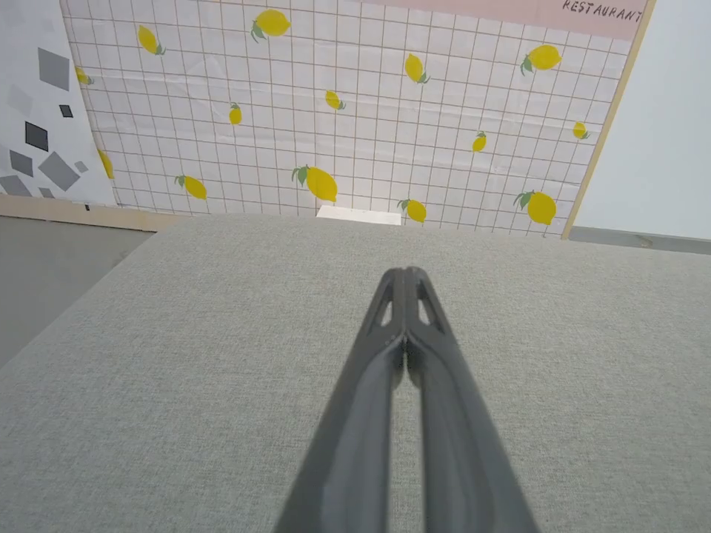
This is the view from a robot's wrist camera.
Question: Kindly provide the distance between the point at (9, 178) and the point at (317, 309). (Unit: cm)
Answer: Roughly 124.1 centimeters.

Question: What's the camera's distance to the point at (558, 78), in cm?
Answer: Roughly 75.2 centimeters.

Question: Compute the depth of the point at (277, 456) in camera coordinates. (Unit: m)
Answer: Roughly 0.215 meters.

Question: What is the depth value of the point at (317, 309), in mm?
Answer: Roughly 317 millimeters.

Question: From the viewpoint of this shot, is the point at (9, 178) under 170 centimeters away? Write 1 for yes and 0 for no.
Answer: 1

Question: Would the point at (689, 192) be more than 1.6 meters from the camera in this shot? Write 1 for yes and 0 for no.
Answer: 0

